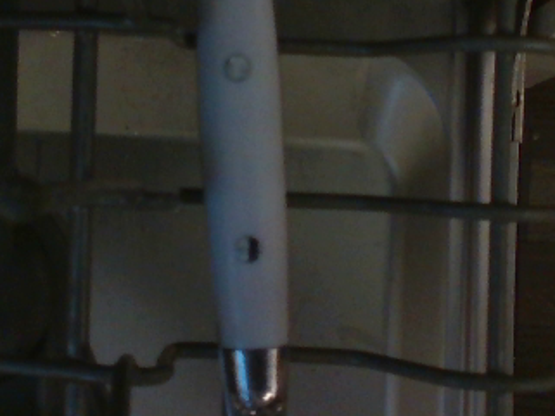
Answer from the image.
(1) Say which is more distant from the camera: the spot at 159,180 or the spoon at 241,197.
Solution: The spot at 159,180, it's more distant.
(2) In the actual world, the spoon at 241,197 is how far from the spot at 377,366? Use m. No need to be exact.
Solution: Roughly 0.05 m in a straight line.
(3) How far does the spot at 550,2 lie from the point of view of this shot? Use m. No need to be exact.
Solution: That's 0.60 m.
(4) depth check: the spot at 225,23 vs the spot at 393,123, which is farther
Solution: The spot at 393,123 is further away.
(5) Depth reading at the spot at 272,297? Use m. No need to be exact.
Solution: Close to 0.21 m.
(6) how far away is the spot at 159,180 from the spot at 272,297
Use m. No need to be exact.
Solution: Roughly 0.37 m in a straight line.
